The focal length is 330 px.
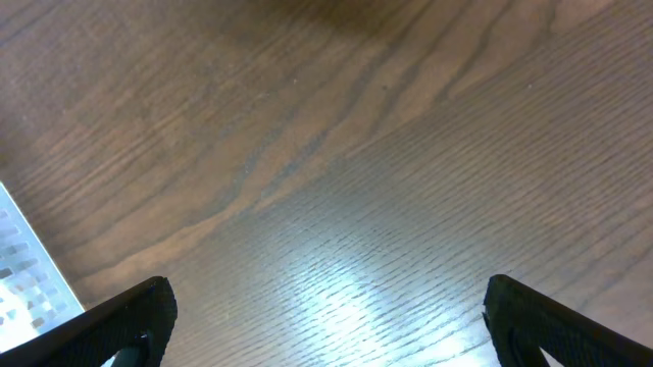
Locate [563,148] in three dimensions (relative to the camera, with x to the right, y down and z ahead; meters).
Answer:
(0.151, -0.021, 0.206)

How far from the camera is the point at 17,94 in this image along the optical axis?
24.0cm

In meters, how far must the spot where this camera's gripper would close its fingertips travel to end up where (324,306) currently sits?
0.159

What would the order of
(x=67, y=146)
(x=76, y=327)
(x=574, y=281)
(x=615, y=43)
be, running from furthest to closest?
1. (x=67, y=146)
2. (x=574, y=281)
3. (x=615, y=43)
4. (x=76, y=327)

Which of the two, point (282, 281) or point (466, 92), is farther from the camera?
point (282, 281)

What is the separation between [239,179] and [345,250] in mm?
90

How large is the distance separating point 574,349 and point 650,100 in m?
0.215

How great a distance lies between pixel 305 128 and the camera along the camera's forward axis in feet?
0.728

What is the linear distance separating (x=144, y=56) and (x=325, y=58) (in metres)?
0.125

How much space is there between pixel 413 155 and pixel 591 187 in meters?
0.114

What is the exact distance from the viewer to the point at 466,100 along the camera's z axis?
0.681 ft

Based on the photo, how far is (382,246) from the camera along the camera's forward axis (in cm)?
23.0

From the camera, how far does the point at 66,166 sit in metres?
0.246

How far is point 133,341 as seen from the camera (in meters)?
0.079

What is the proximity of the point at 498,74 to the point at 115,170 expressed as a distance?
0.270m

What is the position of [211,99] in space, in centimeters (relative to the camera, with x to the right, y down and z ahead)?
(-7.6, -5.6, 22.5)

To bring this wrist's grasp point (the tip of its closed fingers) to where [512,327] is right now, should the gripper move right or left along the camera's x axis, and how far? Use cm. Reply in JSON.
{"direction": "right", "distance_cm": 4.7}

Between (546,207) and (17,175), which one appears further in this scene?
(17,175)

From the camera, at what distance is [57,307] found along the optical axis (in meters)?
0.253

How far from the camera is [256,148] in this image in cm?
22.8

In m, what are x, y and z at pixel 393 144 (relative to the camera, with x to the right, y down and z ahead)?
(0.046, -0.025, 0.217)

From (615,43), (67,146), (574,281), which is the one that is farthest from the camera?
(67,146)

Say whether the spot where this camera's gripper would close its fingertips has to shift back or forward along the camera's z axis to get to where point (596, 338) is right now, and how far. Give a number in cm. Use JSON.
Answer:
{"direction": "back", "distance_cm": 3.6}

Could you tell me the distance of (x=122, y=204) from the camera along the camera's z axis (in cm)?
24.6

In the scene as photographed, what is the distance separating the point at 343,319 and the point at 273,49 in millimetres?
196

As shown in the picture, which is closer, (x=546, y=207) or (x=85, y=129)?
(x=546, y=207)

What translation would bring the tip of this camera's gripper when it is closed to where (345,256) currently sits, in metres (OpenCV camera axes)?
(0.016, 0.018, 0.140)
